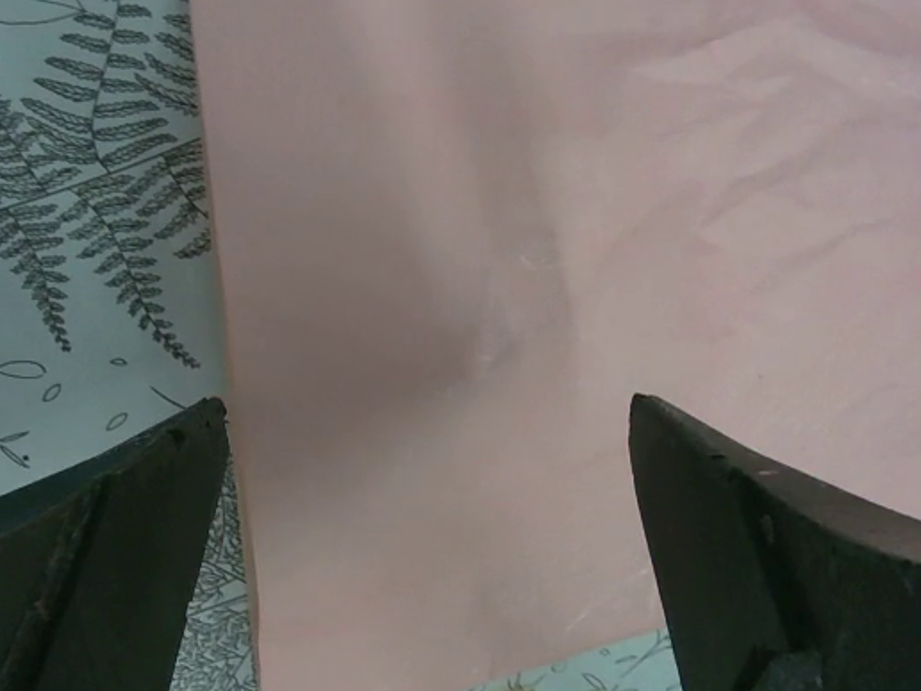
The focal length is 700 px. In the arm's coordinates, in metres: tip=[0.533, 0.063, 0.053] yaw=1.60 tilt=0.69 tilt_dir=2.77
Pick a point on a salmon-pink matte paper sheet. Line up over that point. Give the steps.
Salmon-pink matte paper sheet: pixel (559, 154)
Where the gripper would land: (383, 369)
Gap right in the picture ~ 0.048 m
Gap up in the picture ~ 0.055 m
Picture right, in the arm's axes = (cos(yaw), sin(yaw)) = (cos(1.60), sin(1.60)) = (-0.029, 1.000)
Picture up, in the arm's axes = (-sin(yaw), cos(yaw)) = (-1.000, -0.029)
Move = gap right * picture right + gap up * picture up = 0.048 * (-0.029, 1.000) + 0.055 * (-1.000, -0.029) = (-0.056, 0.046) m
Goal = tip + move = (0.533, 0.063) + (-0.056, 0.046) = (0.477, 0.109) m
Distance to move = sqrt((-0.056)**2 + 0.046**2) = 0.072 m
Lined up before the move (within 0.02 m)? 0.072 >= 0.02, so no
